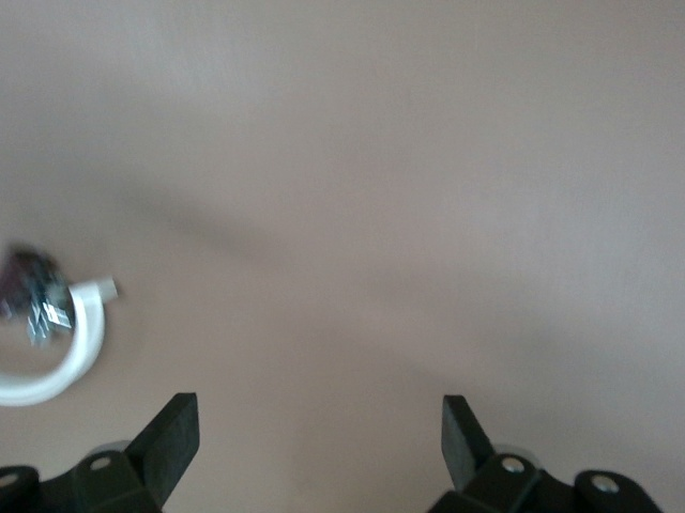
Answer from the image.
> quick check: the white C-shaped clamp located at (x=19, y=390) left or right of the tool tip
left
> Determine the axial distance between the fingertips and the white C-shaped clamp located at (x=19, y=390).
0.208 metres
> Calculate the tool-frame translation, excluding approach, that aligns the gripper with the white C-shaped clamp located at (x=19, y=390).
left 0.290 metres and down 0.076 metres
